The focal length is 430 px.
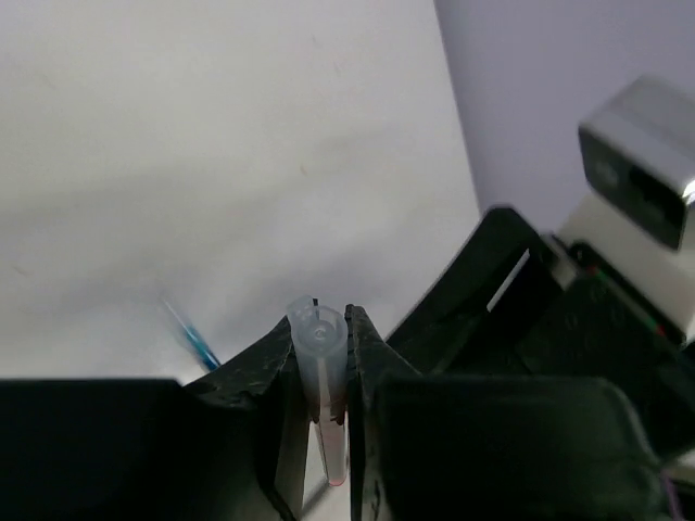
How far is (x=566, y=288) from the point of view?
0.16 metres

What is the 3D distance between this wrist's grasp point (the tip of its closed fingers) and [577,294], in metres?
0.09

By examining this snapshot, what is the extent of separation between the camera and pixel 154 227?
29.3 centimetres

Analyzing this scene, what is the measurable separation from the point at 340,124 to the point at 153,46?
197mm

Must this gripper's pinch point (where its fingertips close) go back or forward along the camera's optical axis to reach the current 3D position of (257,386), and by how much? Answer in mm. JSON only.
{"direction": "back", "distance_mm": 74}

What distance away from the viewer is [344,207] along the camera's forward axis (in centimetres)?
44.5

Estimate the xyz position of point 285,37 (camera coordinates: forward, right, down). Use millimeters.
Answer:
(391, -58, -209)

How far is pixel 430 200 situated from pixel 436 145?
0.08 metres

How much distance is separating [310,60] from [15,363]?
0.34 m

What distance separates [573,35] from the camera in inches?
22.18

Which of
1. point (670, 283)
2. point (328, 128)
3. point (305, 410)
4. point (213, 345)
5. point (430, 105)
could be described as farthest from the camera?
point (430, 105)

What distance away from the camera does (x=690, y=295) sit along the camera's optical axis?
0.13m

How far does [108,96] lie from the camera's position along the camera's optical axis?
273 millimetres

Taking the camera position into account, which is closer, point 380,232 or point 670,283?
point 670,283

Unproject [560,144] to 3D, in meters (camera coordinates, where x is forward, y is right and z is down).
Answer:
(0.628, 0.316, -0.177)

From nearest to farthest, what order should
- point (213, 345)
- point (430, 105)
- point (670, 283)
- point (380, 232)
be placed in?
point (670, 283) < point (213, 345) < point (380, 232) < point (430, 105)

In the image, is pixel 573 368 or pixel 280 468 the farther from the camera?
pixel 573 368

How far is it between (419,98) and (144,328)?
1.487 feet

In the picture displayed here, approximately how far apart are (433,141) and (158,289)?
434mm

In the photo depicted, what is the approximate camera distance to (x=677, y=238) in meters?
0.13

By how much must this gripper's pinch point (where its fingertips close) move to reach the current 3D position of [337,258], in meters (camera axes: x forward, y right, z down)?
(0.284, -0.004, -0.022)

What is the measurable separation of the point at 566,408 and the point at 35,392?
0.04 metres

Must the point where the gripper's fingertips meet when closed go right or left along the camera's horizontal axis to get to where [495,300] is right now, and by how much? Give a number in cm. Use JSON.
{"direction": "right", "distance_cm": 7.1}

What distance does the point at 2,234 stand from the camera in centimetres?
23.0

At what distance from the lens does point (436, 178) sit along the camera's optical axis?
595mm

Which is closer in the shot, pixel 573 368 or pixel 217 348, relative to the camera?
pixel 573 368

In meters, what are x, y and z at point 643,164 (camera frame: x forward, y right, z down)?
(0.121, 0.085, -0.029)
